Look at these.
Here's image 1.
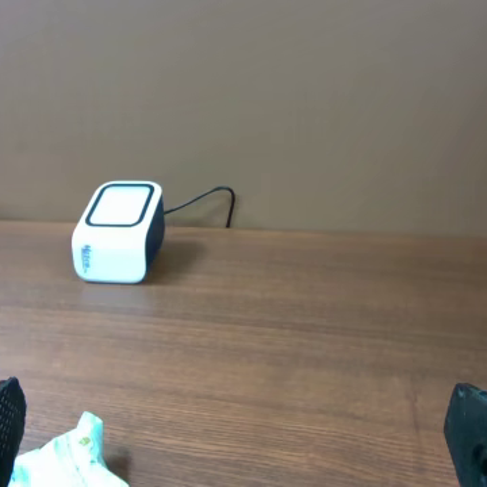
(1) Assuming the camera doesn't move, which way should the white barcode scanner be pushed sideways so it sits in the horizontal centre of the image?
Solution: right
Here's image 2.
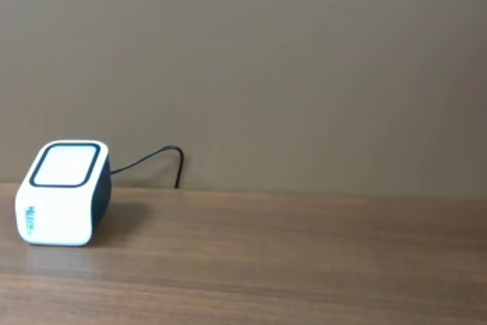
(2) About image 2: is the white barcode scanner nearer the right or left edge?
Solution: left
